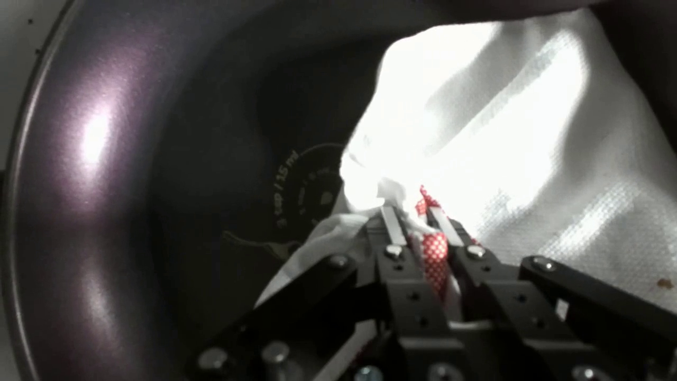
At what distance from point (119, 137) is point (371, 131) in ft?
0.519

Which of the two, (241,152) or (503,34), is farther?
(241,152)

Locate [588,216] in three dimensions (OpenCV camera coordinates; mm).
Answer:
(103, 10, 160)

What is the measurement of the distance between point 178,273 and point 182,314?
0.023 metres

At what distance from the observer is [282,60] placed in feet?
0.715

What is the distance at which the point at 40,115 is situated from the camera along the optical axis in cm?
21.3

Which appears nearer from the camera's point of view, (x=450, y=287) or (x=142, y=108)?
(x=450, y=287)

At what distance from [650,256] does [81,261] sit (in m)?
0.279

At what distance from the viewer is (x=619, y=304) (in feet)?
0.335

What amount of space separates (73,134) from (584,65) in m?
0.267

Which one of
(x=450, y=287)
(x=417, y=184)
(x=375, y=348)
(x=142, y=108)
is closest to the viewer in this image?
(x=375, y=348)

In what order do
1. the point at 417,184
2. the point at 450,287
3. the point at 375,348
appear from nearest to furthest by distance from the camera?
1. the point at 375,348
2. the point at 450,287
3. the point at 417,184

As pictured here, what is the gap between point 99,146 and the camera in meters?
0.231

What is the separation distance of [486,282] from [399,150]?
0.085 meters

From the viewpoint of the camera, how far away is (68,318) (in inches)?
8.45

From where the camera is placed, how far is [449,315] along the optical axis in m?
0.129

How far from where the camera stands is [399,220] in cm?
15.7

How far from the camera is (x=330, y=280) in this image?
112 millimetres

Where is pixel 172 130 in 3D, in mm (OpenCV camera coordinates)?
(-101, -37, 236)

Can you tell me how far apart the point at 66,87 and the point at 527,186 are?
24.2cm

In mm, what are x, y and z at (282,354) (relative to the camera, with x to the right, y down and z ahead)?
(-12, 36, 86)

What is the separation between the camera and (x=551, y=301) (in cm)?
11.3

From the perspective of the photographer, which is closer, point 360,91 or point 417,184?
point 417,184
